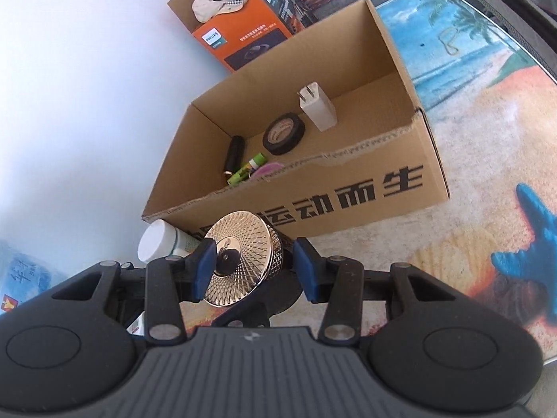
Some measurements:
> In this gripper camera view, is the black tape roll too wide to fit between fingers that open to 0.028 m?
yes
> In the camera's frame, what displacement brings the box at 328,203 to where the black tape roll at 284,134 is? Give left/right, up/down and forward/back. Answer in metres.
left 0.016 m; up 0.082 m; forward 0.179 m
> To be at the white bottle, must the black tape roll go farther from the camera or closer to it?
closer
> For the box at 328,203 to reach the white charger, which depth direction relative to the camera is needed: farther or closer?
farther
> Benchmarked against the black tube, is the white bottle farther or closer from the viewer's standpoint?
closer
